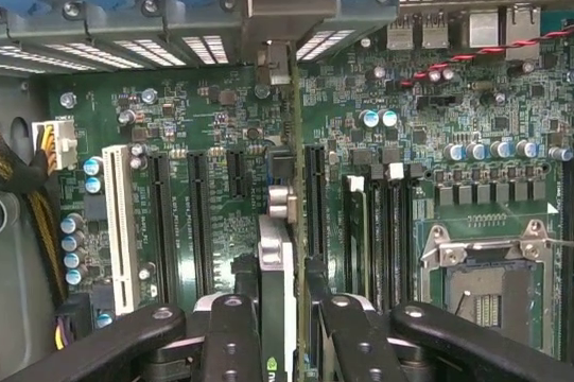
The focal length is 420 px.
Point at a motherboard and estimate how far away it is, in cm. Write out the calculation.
Position in the image: (432, 173)
Edges: (58, 181), (563, 192)
Apparent span = √((563 - 58)² + (192 - 181)²) = 505 px
Actual span ≈ 27.6 cm
Depth = focal length × actual span / apparent span = 420 × 27.6 / 505 = 23.0 cm
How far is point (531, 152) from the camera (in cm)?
22.0
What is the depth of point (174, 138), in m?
0.219
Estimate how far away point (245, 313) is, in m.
0.100
